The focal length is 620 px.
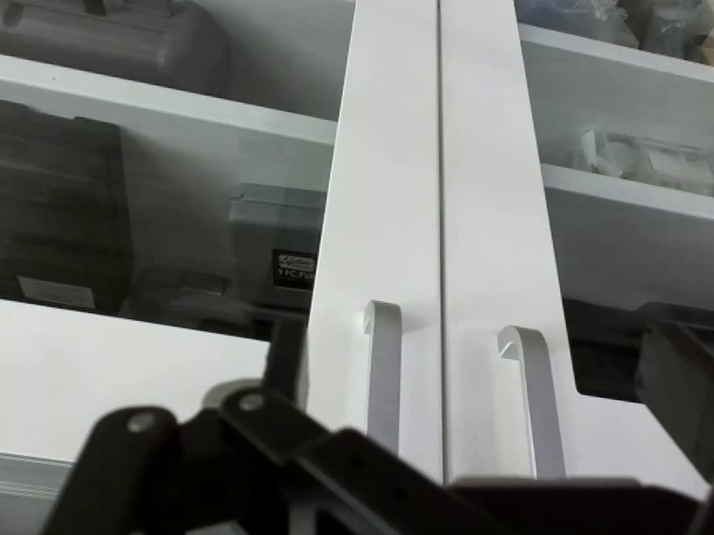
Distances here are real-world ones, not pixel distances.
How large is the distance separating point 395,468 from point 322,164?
39.4 cm

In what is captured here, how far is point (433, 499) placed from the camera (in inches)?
3.24

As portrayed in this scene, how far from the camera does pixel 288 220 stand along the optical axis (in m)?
0.472

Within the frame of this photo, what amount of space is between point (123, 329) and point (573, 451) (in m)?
0.199

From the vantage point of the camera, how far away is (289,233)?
18.85 inches

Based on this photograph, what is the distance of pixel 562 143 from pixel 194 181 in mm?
409

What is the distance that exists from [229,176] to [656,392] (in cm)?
38.6

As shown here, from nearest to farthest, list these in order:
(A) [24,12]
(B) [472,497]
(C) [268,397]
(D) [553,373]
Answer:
(B) [472,497] → (C) [268,397] → (D) [553,373] → (A) [24,12]

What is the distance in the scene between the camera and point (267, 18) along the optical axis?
595 millimetres

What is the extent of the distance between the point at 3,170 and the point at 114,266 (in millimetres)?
117

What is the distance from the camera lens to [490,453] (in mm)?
265

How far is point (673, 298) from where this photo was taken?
0.545 meters

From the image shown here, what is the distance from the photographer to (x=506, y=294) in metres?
0.323

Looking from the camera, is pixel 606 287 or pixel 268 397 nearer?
pixel 268 397

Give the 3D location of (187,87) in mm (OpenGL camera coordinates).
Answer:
(-150, 160, -554)

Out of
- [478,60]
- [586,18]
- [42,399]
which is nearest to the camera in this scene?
[42,399]

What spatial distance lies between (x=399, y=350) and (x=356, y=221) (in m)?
0.097

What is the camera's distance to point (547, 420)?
254mm

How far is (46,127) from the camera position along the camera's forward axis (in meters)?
0.435

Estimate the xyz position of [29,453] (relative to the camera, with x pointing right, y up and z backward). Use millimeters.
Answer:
(-118, -68, -224)

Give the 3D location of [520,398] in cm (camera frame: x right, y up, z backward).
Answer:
(7.5, -6.1, -28.4)

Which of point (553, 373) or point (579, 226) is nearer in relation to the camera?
point (553, 373)

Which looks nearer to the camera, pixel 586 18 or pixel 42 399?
pixel 42 399
